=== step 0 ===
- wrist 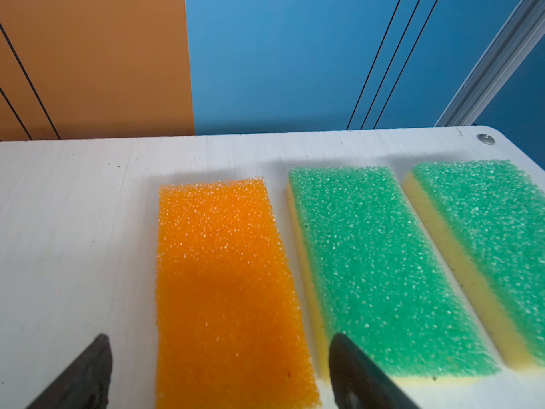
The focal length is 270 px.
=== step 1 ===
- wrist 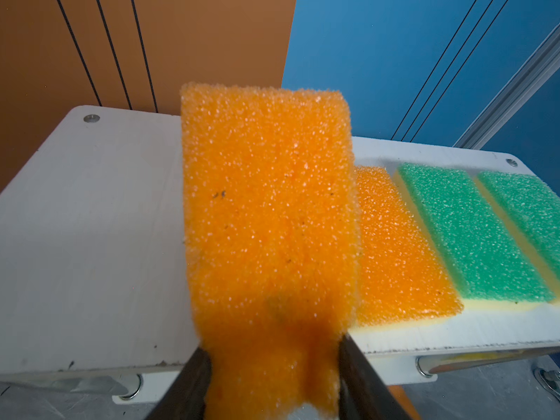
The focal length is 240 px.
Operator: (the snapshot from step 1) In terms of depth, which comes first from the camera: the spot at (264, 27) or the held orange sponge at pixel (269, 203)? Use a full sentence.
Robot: Comparing the spot at (264, 27) with the held orange sponge at pixel (269, 203), the nearer to the camera is the held orange sponge at pixel (269, 203).
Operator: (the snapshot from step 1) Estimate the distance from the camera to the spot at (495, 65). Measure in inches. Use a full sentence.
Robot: Looking through the camera, the spot at (495, 65) is about 20.3 inches away.
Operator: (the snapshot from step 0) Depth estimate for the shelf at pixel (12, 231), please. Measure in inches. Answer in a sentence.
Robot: The camera's distance to the shelf at pixel (12, 231) comes out to 5.7 inches.
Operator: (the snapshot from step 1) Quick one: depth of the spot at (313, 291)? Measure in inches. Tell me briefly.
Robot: The spot at (313, 291) sits 3.4 inches from the camera.
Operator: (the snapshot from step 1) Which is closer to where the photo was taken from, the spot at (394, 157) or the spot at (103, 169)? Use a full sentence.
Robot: Between the spot at (394, 157) and the spot at (103, 169), the lens is nearest to the spot at (103, 169).
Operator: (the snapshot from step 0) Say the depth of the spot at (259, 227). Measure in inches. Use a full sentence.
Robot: Measured from the camera, the spot at (259, 227) is 6.0 inches away.
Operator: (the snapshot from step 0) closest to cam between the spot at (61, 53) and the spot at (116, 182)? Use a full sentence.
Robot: Looking at the spot at (61, 53) and the spot at (116, 182), what sits nearer the lens is the spot at (116, 182).
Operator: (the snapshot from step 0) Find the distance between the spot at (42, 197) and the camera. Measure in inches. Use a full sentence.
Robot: The distance between the lens and the spot at (42, 197) is 6.4 inches.
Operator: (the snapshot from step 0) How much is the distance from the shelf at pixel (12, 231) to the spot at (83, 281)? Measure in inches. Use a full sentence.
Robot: The estimated distance from the spot at (83, 281) to the shelf at pixel (12, 231) is 2.5 inches.
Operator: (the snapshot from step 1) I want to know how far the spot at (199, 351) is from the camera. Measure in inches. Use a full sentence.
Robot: In camera coordinates, the spot at (199, 351) has a depth of 3.0 inches.
